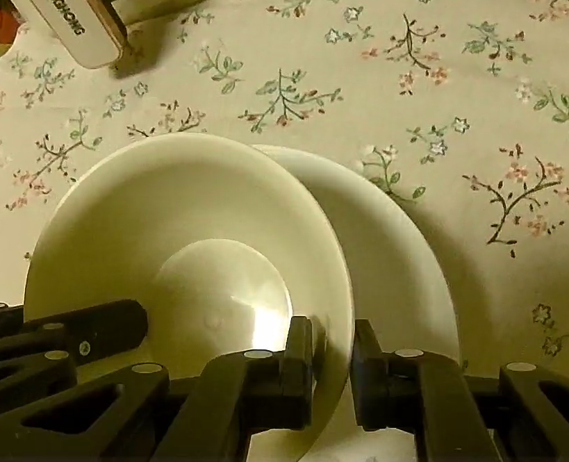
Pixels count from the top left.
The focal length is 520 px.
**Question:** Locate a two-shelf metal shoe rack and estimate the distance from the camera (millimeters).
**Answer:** not in this picture

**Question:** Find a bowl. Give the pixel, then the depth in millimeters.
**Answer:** column 184, row 219, 176 millimeters

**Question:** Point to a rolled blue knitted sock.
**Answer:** can't see any rolled blue knitted sock

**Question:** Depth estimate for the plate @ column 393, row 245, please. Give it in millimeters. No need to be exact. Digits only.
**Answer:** 179

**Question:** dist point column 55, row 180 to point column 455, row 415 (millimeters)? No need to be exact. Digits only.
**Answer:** 309

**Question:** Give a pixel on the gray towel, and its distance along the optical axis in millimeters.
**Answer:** not found

